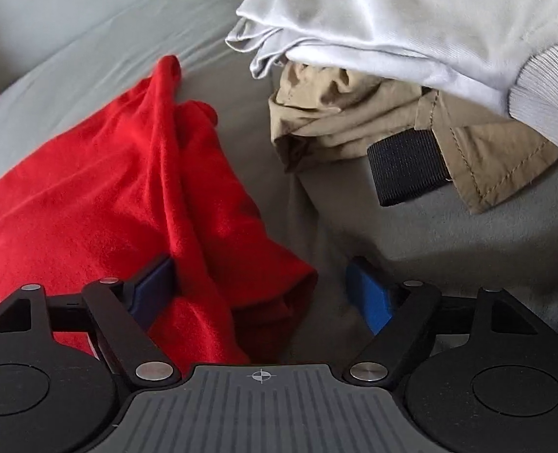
Along the camera's viewing axis, the spot at pixel [208, 163] is 6.7 inches out.
Going straight from the beige garment at [354, 111] to the spot at pixel [157, 94] covers 5.3 inches.
The beige garment at [354, 111] has a depth from the camera of 5.2 inches.
The z-distance from the camera to the spot at pixel [246, 331] is 5.0 inches.
The spot at pixel [182, 236] has a depth from the camera of 5.1 inches.
The camera sees the spot at pixel [30, 255] at a depth of 6.7 inches.
